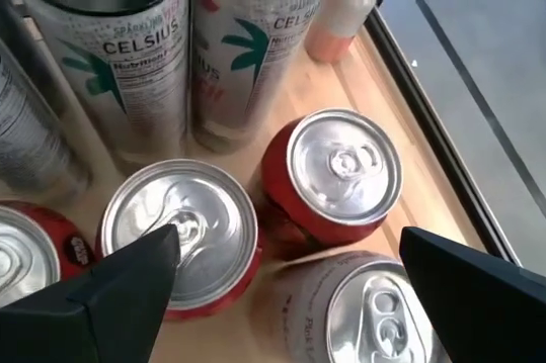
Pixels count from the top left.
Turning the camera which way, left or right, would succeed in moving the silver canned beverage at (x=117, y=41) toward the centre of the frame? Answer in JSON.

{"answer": "left"}

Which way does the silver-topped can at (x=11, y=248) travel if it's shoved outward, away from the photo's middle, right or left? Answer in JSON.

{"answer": "left"}

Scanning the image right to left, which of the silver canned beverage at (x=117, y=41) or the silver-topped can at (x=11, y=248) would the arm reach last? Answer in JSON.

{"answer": "the silver-topped can"}

